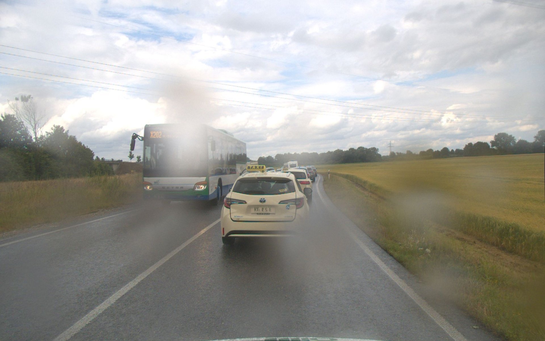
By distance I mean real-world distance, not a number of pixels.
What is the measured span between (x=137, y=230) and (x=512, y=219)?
36.7 ft

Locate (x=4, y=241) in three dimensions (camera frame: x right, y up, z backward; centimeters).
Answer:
(-575, -148, -965)

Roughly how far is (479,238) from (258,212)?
9.32m

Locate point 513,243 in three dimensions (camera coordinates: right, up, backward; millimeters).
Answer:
(6555, -1990, -12700)

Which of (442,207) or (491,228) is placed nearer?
(491,228)

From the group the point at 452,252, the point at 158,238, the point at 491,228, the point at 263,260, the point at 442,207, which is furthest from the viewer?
the point at 442,207

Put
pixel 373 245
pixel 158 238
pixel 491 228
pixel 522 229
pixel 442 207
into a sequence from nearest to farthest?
pixel 373 245
pixel 158 238
pixel 522 229
pixel 491 228
pixel 442 207

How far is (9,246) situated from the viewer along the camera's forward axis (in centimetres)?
905

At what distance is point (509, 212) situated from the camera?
16966 mm

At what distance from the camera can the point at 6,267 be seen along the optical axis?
7070 millimetres

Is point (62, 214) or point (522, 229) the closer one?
point (522, 229)

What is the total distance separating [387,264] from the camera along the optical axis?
7.40 m

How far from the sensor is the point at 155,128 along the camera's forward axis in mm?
17869

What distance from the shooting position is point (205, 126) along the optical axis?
57.9 feet

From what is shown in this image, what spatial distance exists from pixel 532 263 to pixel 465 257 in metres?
3.50

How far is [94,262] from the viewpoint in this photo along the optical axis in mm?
7540

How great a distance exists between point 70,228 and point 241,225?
231 inches

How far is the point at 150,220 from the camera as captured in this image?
14.0 m

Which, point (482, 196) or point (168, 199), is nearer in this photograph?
point (168, 199)

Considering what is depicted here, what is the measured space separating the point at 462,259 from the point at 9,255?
8.02 meters

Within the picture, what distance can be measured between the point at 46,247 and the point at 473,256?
8.33 meters

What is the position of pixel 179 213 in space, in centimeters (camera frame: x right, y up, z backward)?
(-336, -150, -1576)

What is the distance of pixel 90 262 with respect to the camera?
7500 mm
